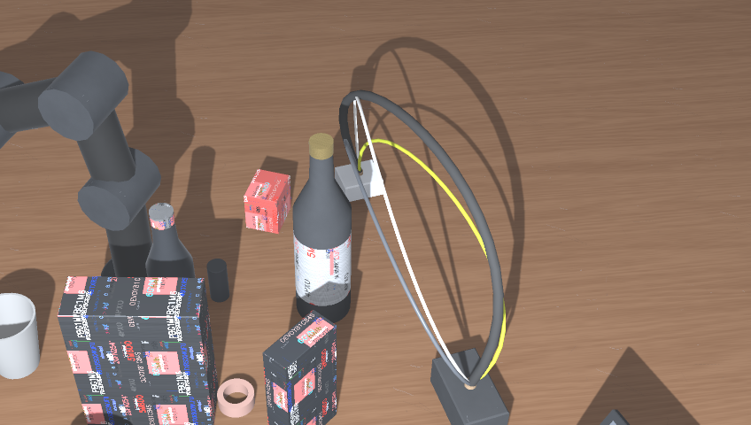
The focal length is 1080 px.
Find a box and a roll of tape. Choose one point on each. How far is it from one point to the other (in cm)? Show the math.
Box: pixel (140, 350), depth ≈ 125.8 cm
Roll of tape: pixel (238, 407), depth ≈ 136.5 cm
Gap across the image ≈ 13.3 cm
Depth gap = 136.5 - 125.8 = 10.7 cm
Total distance = √(gap across the image² + depth gap²) = √(13.3² + 10.7²) = 17.1 cm
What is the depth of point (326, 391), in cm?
132.6
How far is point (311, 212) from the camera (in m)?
1.35
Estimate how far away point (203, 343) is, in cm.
125.8
